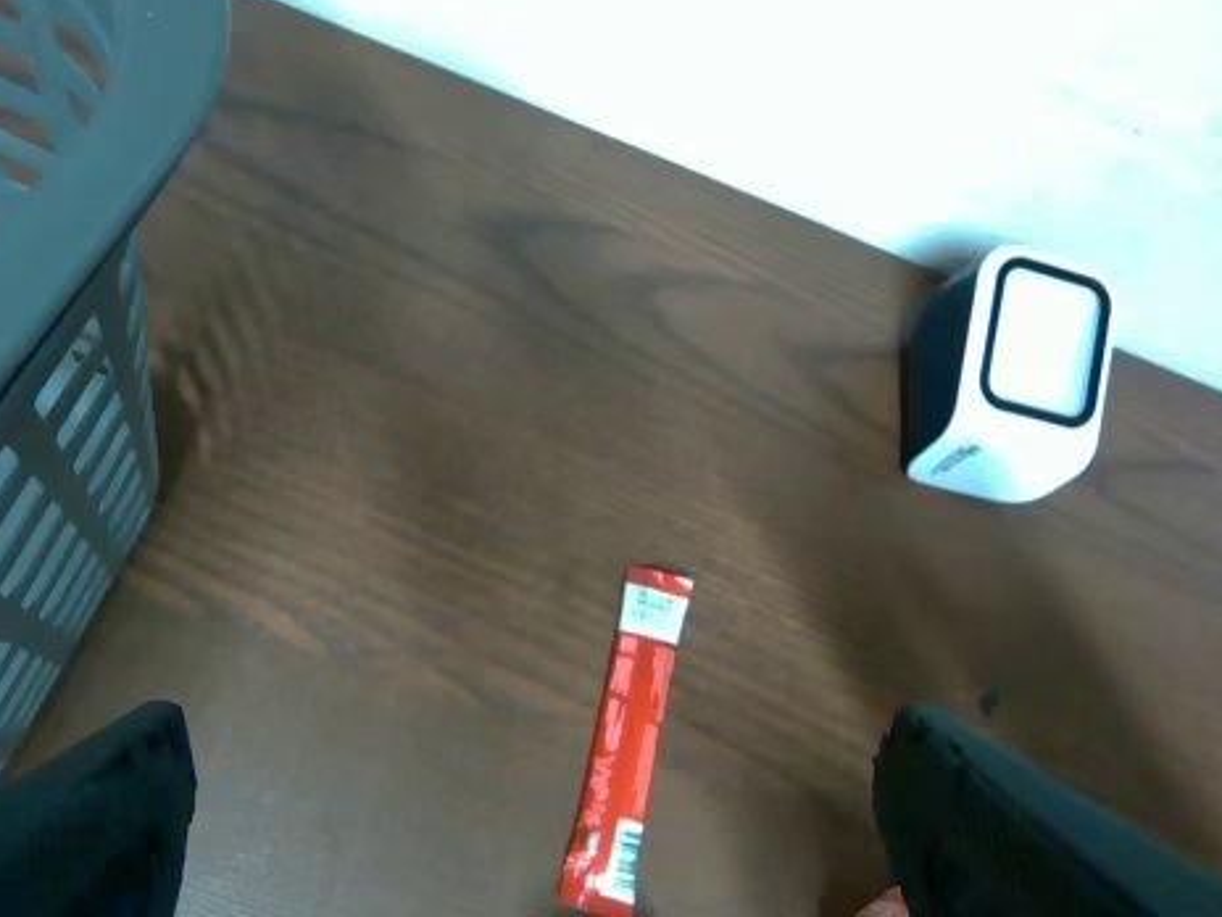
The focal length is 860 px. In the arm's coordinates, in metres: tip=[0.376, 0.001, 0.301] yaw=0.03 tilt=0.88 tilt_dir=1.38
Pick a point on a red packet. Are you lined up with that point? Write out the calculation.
Red packet: at (599, 868)
Spot straight below the gripper: (348, 787)
Error right in the image ≈ 0.112 m
Error up in the image ≈ -0.031 m
Image right, in the arm's axes = (cos(yaw), sin(yaw)) = (cos(0.03), sin(0.03)) = (1.000, 0.030)
Image up, in the arm's axes = (-sin(yaw), cos(yaw)) = (-0.030, 1.000)
Move = error right × image right + error up × image up = 0.112 × (1.000, 0.030) + (-0.031) × (-0.030, 1.000) = (0.113, -0.028) m
Target = tip + move = (0.376, 0.001) + (0.113, -0.028) = (0.489, -0.027) m
Length of the move = √(0.113² + (-0.028)²) = 0.116 m
Lined up (within 0.02 m)? 0.116 ≥ 0.02, so no
